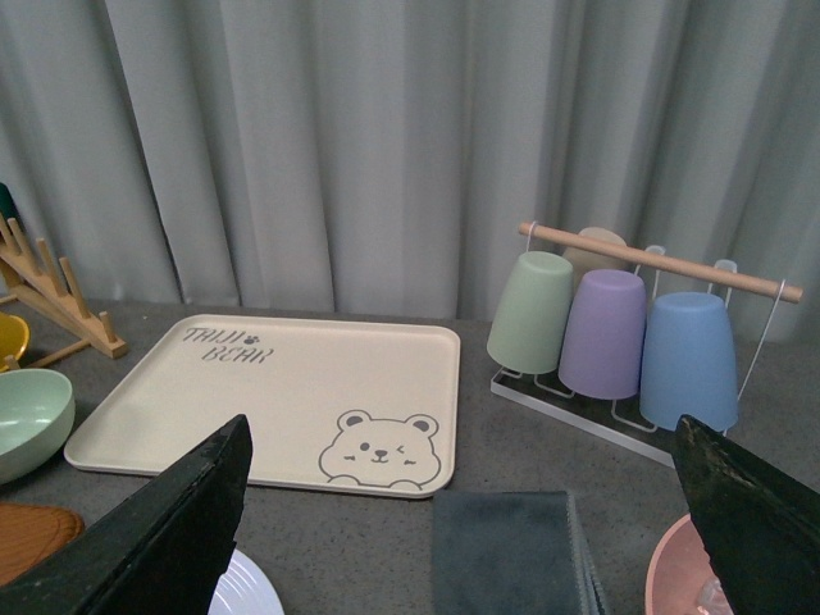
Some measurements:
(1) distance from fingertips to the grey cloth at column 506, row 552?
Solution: 334 mm
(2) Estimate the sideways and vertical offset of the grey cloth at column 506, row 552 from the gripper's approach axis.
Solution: Right by 65 mm and down by 281 mm
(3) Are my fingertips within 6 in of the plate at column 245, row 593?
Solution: No
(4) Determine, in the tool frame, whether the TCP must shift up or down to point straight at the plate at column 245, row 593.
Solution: Down
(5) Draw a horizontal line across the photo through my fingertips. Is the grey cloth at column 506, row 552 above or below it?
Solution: Below
